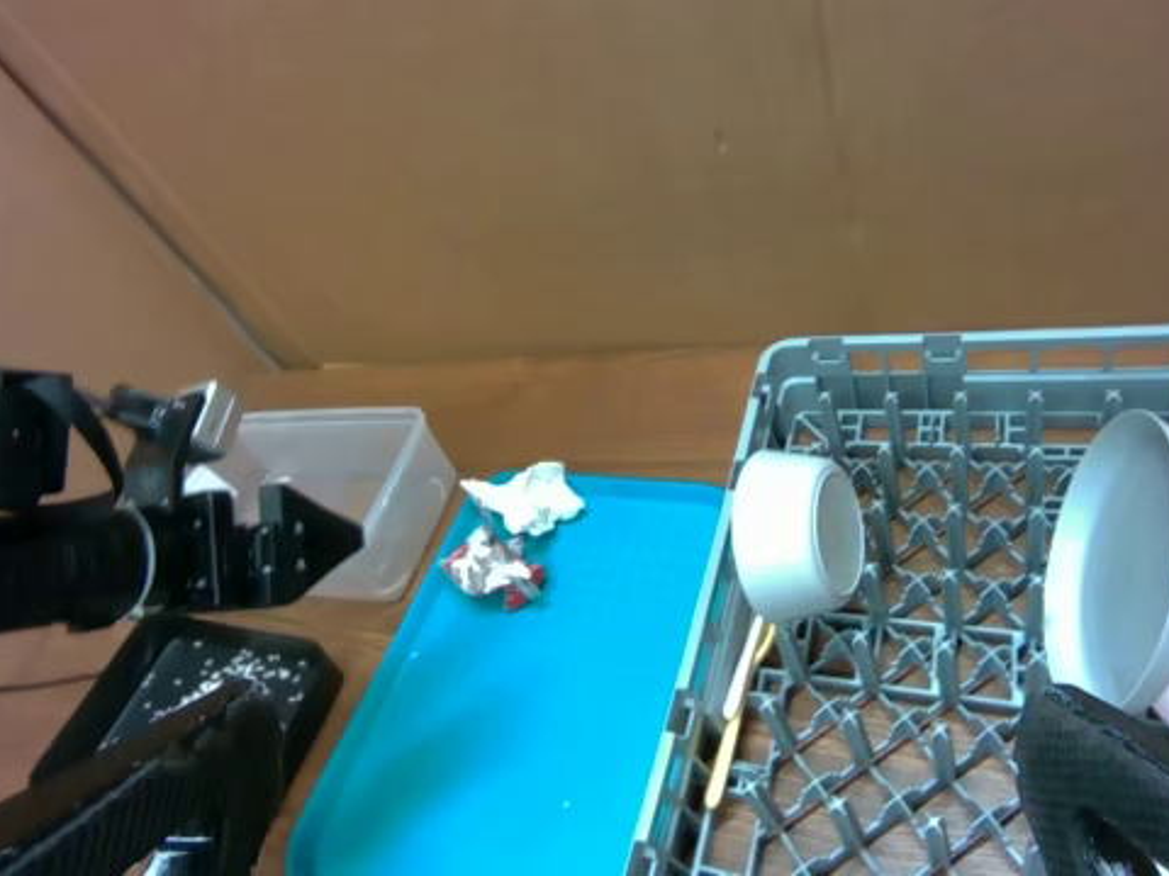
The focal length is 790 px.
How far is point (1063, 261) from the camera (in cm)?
68.2
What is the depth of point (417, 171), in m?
0.806
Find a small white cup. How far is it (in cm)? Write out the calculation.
Pixel: (797, 534)
Opposite edges: (797, 453), (797, 616)
Size in pixels = 616 − 453 = 163 px
Physical size ≈ 10.3 cm
Depth = focal length × physical size / size in pixels = 790 × 10.3 / 163 = 49.9 cm
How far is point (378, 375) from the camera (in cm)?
105.7
